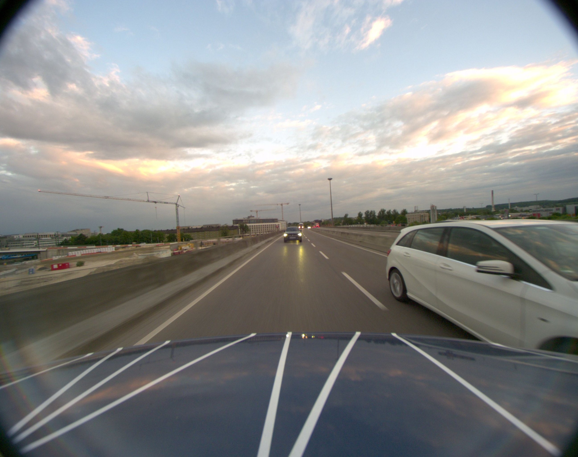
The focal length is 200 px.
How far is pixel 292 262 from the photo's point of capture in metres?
9.65

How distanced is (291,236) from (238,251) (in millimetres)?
10017

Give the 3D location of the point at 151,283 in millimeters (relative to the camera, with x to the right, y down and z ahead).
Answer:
(-3233, 1233, 4744)

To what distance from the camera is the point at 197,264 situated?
7050mm

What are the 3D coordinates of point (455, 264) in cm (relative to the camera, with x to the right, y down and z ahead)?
(284, 58, 349)

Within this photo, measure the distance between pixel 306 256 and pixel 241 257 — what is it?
363 centimetres

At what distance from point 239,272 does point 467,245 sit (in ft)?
22.6

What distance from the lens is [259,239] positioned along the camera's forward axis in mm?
19620

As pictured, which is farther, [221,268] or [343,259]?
[343,259]

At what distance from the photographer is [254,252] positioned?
44.6 feet

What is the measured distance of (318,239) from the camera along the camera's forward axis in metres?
24.6

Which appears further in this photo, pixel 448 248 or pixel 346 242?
pixel 346 242

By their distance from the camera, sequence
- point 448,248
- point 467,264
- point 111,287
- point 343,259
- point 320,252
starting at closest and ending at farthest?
point 467,264
point 111,287
point 448,248
point 343,259
point 320,252

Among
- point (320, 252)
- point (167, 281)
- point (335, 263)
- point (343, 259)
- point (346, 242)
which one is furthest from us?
point (346, 242)

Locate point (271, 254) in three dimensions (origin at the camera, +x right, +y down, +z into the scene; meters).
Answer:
(-1.21, 1.48, 13.00)

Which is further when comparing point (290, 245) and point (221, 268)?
point (290, 245)

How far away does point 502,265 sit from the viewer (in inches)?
123

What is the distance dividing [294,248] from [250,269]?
7.35 meters

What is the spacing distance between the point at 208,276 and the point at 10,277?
116 meters

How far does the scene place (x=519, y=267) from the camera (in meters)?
2.97

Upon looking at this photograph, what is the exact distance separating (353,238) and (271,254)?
32.2ft

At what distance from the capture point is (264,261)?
33.4ft

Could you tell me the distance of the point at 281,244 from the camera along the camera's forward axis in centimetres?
1938
